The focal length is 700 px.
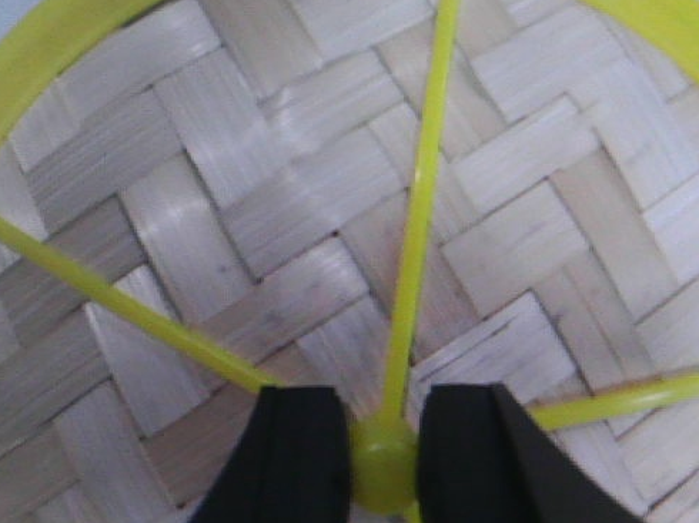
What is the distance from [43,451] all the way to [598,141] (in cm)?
13.6

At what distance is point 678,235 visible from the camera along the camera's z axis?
0.158 m

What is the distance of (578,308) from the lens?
15.0 cm

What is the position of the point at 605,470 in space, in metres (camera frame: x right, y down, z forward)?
(0.054, 0.044, 0.147)

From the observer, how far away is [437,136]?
15.5cm

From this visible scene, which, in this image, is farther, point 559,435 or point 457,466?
point 559,435

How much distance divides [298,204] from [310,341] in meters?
0.029

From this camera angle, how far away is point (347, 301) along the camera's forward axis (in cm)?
14.5

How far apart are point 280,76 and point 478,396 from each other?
86mm

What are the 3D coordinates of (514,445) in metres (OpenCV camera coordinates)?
(0.022, 0.025, 0.094)

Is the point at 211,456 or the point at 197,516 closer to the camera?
the point at 197,516

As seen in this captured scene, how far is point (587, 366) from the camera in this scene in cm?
14.8

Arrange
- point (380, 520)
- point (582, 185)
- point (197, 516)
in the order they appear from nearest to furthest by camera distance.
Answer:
1. point (197, 516)
2. point (380, 520)
3. point (582, 185)

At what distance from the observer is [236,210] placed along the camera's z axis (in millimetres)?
149

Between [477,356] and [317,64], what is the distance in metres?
0.074

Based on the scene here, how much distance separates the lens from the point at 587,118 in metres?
0.161

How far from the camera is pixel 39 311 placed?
0.148 meters

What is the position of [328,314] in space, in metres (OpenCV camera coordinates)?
(-0.004, 0.011, 0.145)

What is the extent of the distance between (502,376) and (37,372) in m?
0.095

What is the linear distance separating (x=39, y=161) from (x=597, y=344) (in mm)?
127

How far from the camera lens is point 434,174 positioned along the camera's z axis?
0.153m

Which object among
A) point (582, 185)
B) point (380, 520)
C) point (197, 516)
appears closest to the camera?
point (197, 516)

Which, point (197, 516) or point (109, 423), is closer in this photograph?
point (197, 516)
